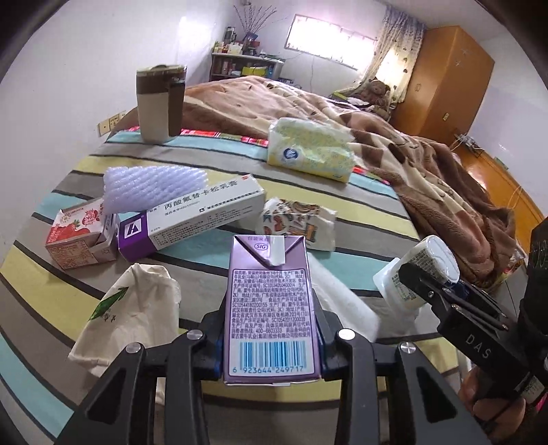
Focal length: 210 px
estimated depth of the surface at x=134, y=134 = 11.8 in
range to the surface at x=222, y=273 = 6.7 in
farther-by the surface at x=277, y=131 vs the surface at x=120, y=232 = 5.7 in
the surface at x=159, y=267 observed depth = 4.8 in
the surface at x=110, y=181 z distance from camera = 4.7 in
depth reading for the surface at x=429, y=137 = 53.5 in
